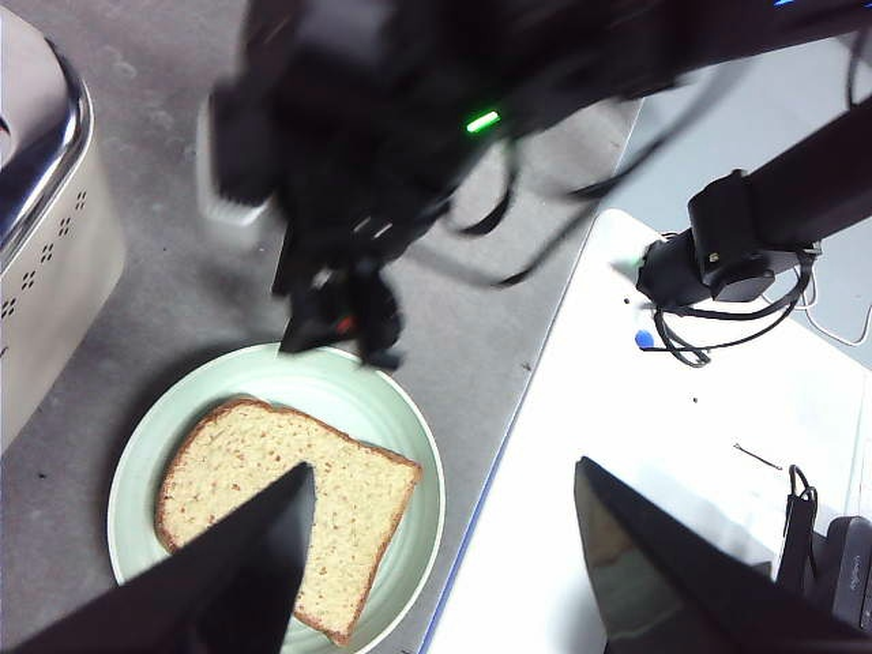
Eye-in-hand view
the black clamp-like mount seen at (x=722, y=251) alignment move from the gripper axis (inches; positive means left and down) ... (-7.8, 1.3)
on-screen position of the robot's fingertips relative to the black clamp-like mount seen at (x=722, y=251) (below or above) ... below
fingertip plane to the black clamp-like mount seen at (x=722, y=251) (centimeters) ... 33.2
